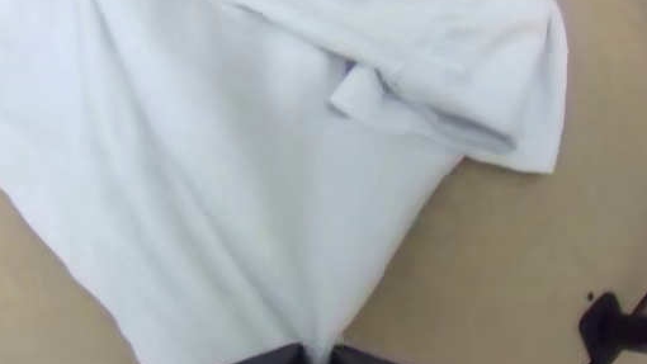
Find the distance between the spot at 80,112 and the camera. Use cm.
23.0 centimeters

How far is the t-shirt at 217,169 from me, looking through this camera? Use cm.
23.1 centimeters

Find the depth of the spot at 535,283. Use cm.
27.3 centimeters

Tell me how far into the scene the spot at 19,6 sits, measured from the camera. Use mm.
238 millimeters

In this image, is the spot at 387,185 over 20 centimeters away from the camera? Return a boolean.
true

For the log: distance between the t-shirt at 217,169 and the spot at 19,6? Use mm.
200 millimeters

